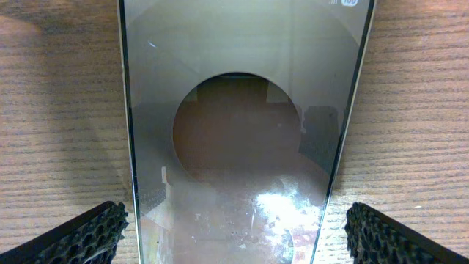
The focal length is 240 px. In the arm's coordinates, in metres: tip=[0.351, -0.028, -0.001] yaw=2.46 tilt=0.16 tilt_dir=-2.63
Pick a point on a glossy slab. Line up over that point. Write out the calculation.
Glossy slab: at (242, 147)
Going straight down, the gripper lands at: (233, 204)
Gap right in the image ≈ 0.003 m
Gap up in the image ≈ 0.027 m
Image right, in the arm's axes = (cos(yaw), sin(yaw)) = (cos(2.46), sin(2.46)) = (-0.777, 0.630)
Image up, in the arm's axes = (-sin(yaw), cos(yaw)) = (-0.630, -0.777)
Move = gap right × image right + gap up × image up = 0.003 × (-0.777, 0.630) + 0.027 × (-0.630, -0.777) = (-0.019, -0.019) m
Goal = tip + move = (0.351, -0.028) + (-0.019, -0.019) = (0.332, -0.047) m
Length of the move = √((-0.019)² + (-0.019)²) = 0.027 m
Already lined up (within 0.02 m)? 0.027 ≥ 0.02, so no
